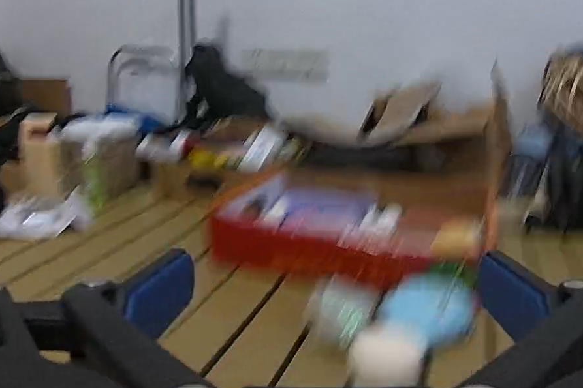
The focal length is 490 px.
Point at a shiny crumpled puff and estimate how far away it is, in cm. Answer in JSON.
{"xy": [343, 313], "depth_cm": 40.8}
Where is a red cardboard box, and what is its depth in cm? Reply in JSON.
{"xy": [329, 251], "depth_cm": 51.0}
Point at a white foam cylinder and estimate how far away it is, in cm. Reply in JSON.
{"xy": [385, 358], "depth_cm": 35.7}
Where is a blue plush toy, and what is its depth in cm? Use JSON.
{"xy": [427, 310], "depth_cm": 41.9}
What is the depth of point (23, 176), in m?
0.885
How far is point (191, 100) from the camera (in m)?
1.182
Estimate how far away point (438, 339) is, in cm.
40.6
